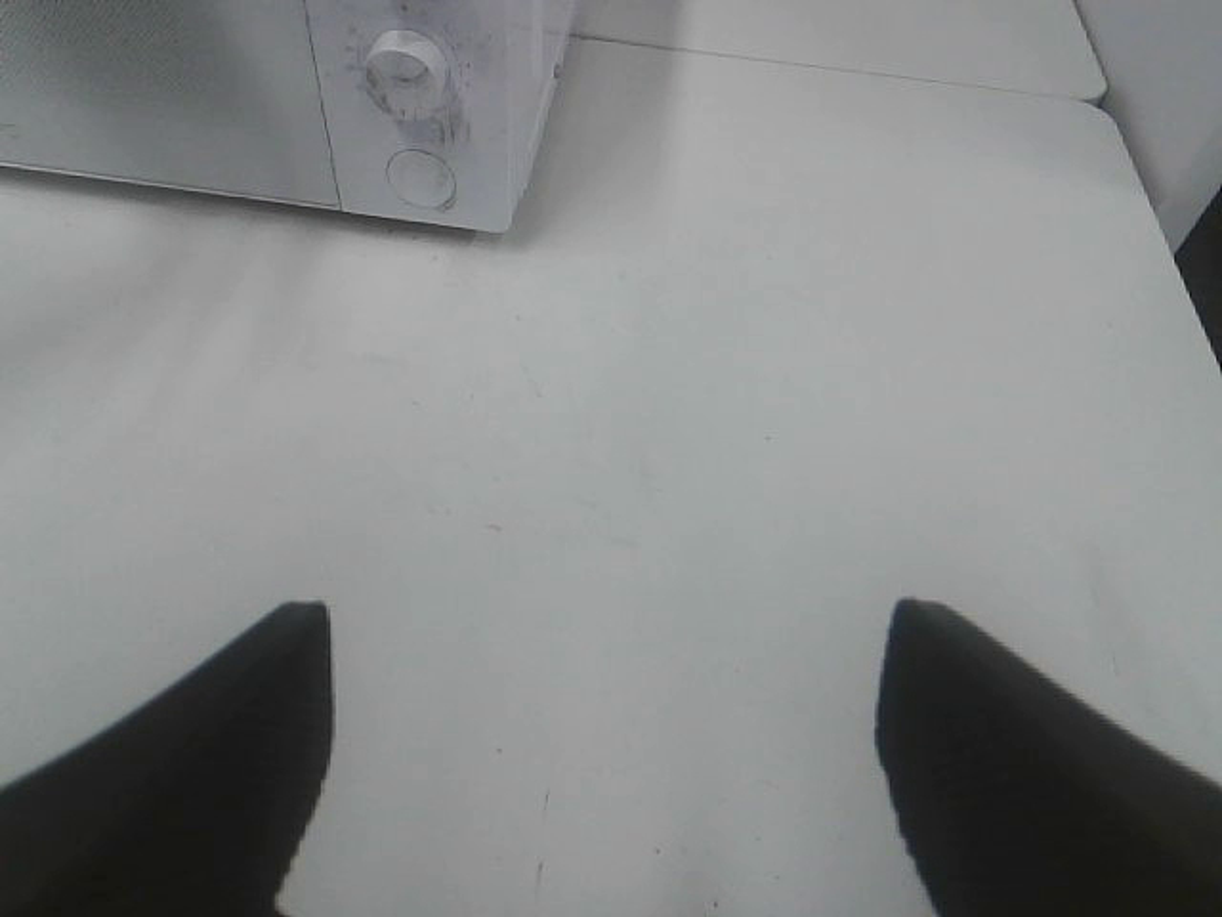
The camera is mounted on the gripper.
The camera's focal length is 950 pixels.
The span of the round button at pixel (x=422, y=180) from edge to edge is 1.4 inches.
